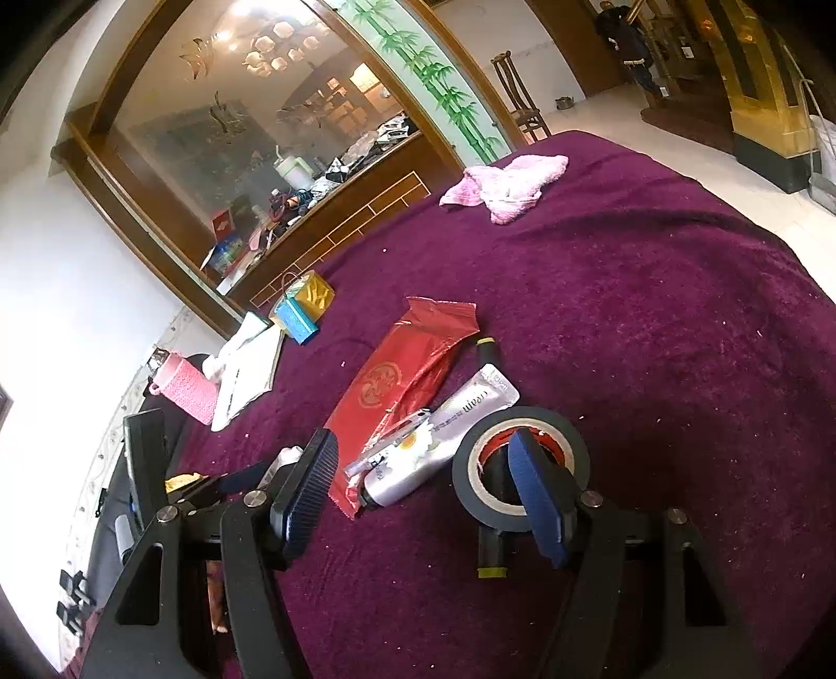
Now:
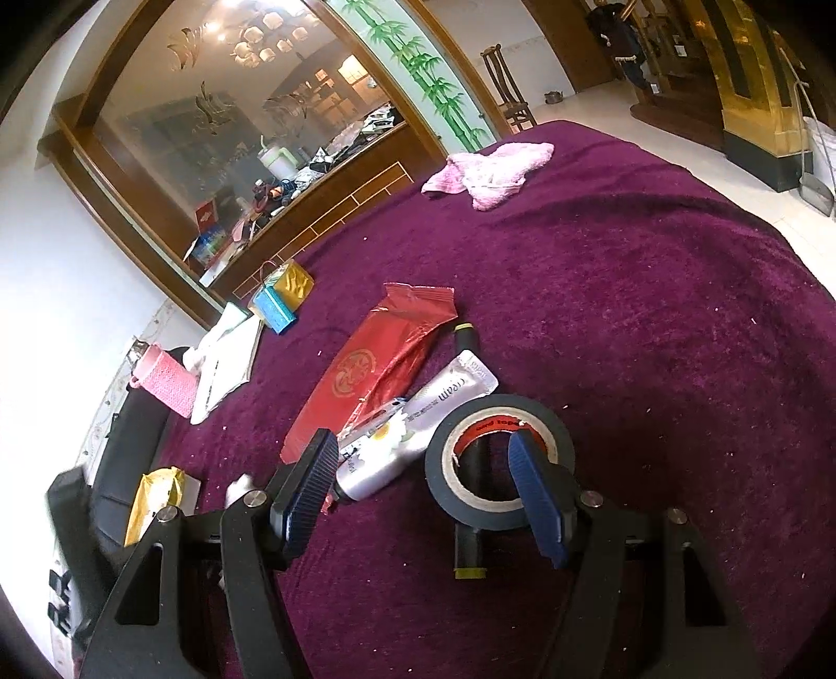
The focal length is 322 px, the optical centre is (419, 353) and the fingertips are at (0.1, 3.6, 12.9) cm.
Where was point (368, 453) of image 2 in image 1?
[395, 461]
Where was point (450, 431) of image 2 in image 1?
[475, 441]
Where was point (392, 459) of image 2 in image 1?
[419, 467]
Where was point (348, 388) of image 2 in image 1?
[374, 400]
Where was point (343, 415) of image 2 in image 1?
[370, 425]
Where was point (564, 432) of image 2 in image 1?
[580, 442]
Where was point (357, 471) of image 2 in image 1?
[385, 479]
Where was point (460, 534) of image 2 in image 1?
[483, 536]
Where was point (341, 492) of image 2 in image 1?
[369, 498]
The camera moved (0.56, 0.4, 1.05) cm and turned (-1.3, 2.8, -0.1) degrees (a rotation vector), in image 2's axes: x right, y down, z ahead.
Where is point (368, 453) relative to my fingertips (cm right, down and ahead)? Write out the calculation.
In image 1: (395, 461)
Lens distortion: too large to triangulate
Depth by eye ≈ 16.7 cm
Right of the camera ≈ -2.8 cm
Down from the camera ≈ 5.5 cm
Offset = (right, down, depth) − fingertips = (-2.8, 5.5, 16.7) − (0.1, 3.6, 12.9) = (-2.9, 1.9, 3.8) cm
Would the fingertips close on that exact spot? no
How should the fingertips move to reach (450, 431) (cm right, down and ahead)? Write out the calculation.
In image 1: (475, 441)
Lens distortion: small
With the camera's turn undone = (475, 441) rotated by (1.3, -2.8, 0.1) degrees = (458, 433)
Shift in x = 458 − 450 = 8 px, too small to triangulate
Depth by eye ≈ 13.4 cm
Right of the camera ≈ 1.3 cm
Down from the camera ≈ 3.4 cm
Offset = (right, down, depth) − fingertips = (1.3, 3.4, 13.4) − (0.1, 3.6, 12.9) = (1.2, -0.2, 0.5) cm
Would the fingertips close on that exact spot? maybe
